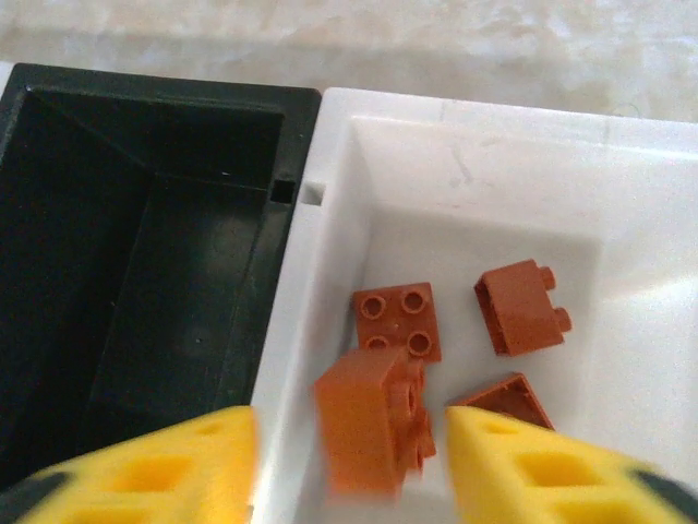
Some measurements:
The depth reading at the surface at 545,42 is 20.5 cm.
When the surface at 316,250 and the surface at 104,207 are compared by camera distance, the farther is the surface at 104,207.
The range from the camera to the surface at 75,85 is 15.0 cm.
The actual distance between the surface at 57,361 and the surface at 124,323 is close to 3.4 cm.
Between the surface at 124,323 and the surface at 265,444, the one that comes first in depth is the surface at 265,444.
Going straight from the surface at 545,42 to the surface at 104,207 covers 22.3 cm.
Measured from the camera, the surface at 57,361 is 18.5 cm away.
